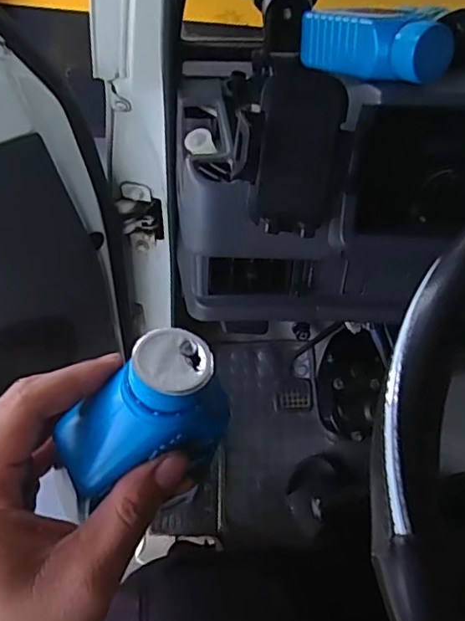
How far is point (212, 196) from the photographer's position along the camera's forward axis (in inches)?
17.59

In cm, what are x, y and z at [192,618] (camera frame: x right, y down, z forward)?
(-3.1, 24.4, 43.6)

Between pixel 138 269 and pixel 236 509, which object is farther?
pixel 236 509

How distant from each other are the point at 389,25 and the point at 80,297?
593mm

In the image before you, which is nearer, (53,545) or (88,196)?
(53,545)

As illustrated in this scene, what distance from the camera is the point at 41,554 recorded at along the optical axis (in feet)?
0.704

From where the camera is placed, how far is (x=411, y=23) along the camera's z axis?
382 millimetres

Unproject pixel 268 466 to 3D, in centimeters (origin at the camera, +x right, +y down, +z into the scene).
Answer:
(6.8, 29.1, 102.3)

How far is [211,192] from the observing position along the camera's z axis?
44.4 centimetres

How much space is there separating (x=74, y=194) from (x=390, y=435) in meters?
0.509

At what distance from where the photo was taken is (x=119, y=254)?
788mm

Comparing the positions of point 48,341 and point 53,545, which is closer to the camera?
point 53,545

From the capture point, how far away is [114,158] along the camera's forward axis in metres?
0.704

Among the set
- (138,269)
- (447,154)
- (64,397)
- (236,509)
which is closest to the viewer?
(64,397)

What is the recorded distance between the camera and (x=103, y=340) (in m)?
0.869

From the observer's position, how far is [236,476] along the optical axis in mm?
1019

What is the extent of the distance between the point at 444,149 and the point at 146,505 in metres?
0.423

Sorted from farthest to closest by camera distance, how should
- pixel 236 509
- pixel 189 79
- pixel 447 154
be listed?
pixel 236 509, pixel 189 79, pixel 447 154

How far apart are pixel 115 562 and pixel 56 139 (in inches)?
19.56

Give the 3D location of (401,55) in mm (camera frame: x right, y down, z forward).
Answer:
(119, -180, 384)

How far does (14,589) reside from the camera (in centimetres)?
20.8

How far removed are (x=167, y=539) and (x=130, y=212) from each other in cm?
59.7

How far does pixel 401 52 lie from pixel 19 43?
0.372 meters
